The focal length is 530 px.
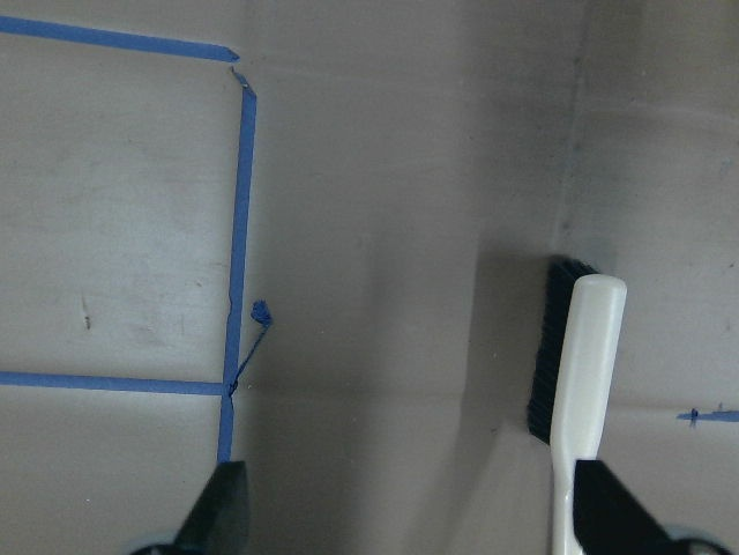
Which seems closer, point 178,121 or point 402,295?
point 178,121

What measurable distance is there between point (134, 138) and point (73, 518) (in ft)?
0.948

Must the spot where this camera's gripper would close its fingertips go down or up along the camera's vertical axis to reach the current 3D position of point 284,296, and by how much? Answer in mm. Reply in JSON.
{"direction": "up", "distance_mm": 44}

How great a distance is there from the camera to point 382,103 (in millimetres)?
382

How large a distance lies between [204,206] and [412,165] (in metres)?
0.152

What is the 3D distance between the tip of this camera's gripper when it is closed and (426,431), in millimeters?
277

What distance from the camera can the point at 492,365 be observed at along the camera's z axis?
0.426 m

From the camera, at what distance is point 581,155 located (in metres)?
0.406

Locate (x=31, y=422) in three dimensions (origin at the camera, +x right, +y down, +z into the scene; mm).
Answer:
(-251, 107, 389)

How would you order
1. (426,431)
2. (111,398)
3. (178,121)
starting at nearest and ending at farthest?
(178,121) < (111,398) < (426,431)

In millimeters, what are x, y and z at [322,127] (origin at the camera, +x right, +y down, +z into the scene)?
(-37, -106, 380)

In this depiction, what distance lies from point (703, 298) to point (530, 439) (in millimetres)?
184

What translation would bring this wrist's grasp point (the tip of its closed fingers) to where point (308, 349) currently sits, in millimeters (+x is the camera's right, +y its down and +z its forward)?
(-62, -3, 245)

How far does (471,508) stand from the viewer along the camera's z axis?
0.444 m

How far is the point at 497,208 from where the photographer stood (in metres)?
0.405

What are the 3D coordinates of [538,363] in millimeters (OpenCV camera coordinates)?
(132, 70, 431)

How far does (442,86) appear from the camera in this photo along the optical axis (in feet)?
1.264

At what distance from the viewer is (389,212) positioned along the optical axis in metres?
0.395

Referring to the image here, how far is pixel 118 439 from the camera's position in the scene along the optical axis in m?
0.399

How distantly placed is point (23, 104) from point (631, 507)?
409mm

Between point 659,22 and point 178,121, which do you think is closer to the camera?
point 178,121

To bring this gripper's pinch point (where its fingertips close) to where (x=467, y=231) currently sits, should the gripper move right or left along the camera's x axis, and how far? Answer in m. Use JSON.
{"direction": "right", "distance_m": 0.058}

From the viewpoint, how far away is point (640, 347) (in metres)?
0.439

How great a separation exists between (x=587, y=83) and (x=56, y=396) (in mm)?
454

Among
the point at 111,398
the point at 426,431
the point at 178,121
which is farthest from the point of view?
the point at 426,431
